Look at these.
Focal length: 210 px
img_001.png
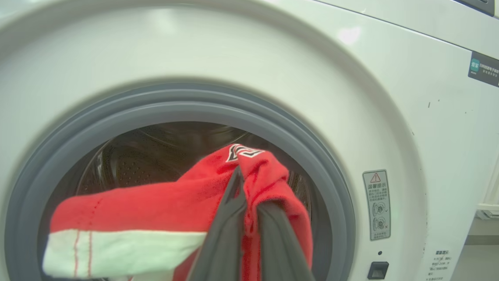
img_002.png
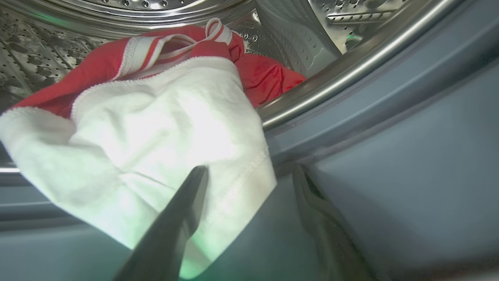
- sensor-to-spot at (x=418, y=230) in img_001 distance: 195 mm
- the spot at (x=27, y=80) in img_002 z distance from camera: 220 mm
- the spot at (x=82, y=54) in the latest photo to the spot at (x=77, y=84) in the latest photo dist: 205 mm
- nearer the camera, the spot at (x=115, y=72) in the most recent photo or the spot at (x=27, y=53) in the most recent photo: The spot at (x=115, y=72) in the most recent photo
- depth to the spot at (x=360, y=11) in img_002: 206 mm
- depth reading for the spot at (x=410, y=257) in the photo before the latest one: 201 mm
